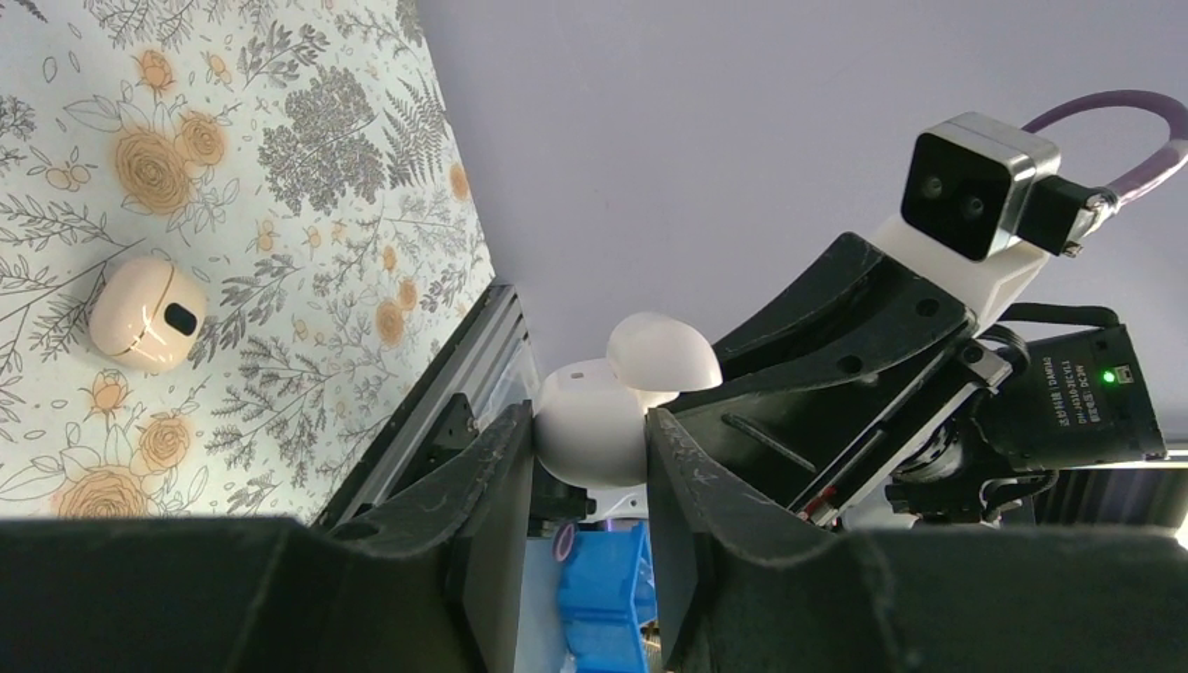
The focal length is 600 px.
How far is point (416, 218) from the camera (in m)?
0.571
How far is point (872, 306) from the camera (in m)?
0.229
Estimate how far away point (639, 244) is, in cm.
73.2
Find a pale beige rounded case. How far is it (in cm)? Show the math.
Pixel: (150, 307)
Edge pixels: (120, 363), (177, 268)
Apparent span = √((177 − 120)² + (363 − 268)²) = 111 px
True span ≈ 5.2 cm
Depth = focal length × true span ÷ apparent span = 600 × 5.2 ÷ 111 = 28.1 cm
